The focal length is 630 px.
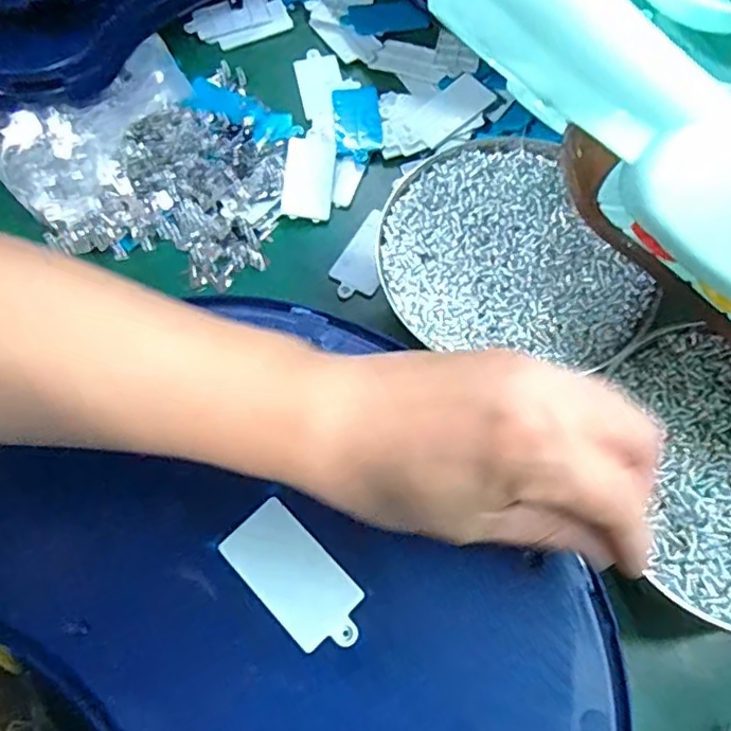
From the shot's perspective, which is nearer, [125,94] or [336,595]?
[336,595]

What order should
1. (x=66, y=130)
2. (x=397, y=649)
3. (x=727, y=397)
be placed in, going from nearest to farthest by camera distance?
(x=397, y=649) < (x=727, y=397) < (x=66, y=130)

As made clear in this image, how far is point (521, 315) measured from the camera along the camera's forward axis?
32.2 cm

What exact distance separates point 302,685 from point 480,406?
0.478 ft

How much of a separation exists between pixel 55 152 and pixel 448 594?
1.224ft

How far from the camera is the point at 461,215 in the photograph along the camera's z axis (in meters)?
0.350

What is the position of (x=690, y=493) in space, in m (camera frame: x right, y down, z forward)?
(0.151, 0.059, 0.291)

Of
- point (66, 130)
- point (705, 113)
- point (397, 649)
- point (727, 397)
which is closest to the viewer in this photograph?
point (705, 113)

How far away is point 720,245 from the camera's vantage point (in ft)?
0.785

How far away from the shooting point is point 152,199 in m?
0.417

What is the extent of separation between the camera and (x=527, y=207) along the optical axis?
345mm

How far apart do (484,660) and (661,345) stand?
0.175m

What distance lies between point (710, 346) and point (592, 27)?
176 mm

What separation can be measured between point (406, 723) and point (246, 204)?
31.5 cm

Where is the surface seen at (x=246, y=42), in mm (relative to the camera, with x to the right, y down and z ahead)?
(-94, -253, 493)

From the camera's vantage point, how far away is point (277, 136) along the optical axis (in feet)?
1.449

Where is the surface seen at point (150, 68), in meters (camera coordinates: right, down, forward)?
(-0.145, -0.201, 0.424)

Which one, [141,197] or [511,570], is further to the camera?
[141,197]

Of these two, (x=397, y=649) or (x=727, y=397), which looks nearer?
(x=397, y=649)

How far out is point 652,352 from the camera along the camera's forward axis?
0.315 meters

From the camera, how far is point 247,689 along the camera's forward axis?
25.3 centimetres

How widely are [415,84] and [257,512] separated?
335mm

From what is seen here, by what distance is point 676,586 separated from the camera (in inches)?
10.80
